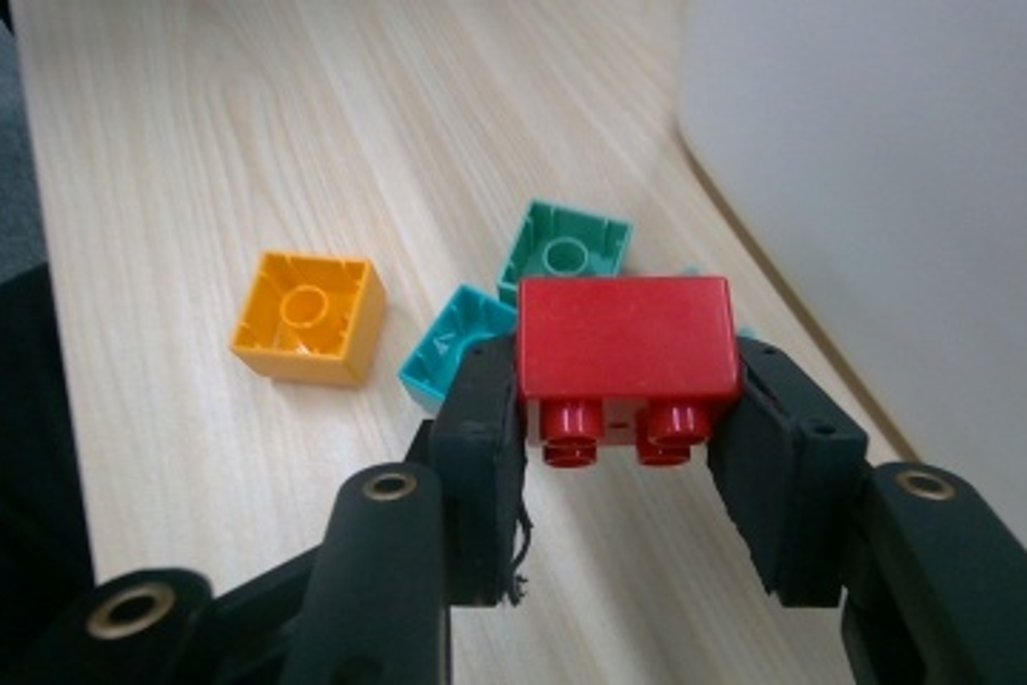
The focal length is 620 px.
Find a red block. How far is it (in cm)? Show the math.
Location: (629, 363)
Opposite edges: (517, 372), (737, 372)
Apparent size = 737 - 517 = 220 px
True size ≈ 3.1 cm
Distance from the camera = focal length · true size / apparent size = 620 · 3.1 / 220 = 8.7 cm
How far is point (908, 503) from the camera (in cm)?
6.7
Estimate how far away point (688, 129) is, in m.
0.203
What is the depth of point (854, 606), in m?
0.073
